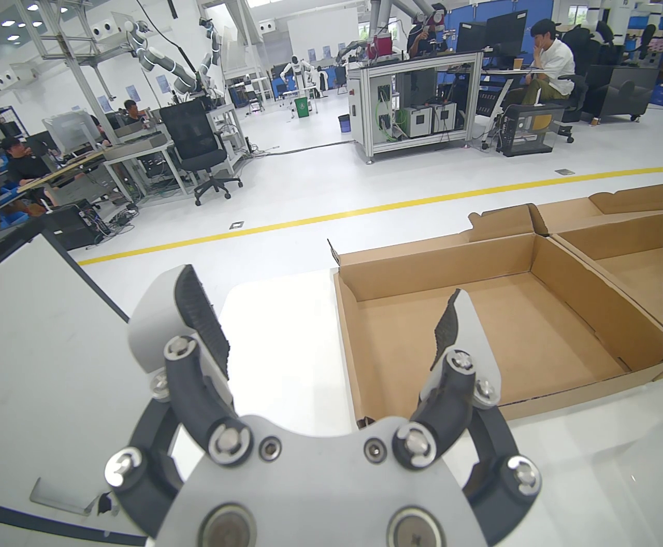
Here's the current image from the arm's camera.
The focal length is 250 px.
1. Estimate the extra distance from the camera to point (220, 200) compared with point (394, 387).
approximately 2.60 meters
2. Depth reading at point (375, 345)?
approximately 0.34 meters
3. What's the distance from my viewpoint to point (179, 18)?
approximately 3.22 meters
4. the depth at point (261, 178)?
approximately 3.15 meters
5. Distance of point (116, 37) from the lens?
approximately 2.83 meters
